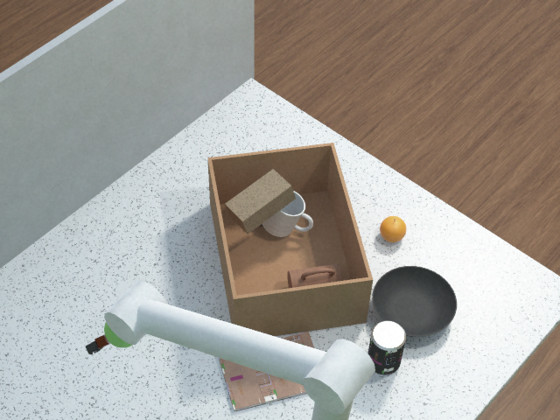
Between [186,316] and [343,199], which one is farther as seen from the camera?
[343,199]

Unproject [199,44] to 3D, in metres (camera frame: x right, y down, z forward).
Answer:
(-0.198, -0.406, 2.518)

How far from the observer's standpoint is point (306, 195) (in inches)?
100.01

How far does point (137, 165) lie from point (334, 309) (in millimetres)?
677

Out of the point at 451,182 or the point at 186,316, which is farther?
the point at 451,182

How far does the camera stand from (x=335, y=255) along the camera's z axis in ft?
7.960

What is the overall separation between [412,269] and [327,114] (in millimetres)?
1573

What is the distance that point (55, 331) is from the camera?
228.4 centimetres

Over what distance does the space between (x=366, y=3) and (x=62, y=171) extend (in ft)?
7.242

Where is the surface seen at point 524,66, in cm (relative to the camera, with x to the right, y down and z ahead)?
(96.2, -56.6, 403.9)

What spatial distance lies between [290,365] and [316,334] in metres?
0.799

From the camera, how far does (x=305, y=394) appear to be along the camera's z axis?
219.9cm

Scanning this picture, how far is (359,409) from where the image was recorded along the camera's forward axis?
217.8cm

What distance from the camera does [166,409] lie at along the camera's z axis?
2.169m

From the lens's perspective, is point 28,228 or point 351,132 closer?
point 28,228

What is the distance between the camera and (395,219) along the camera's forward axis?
2.429 metres

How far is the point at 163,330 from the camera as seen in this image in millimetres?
1648
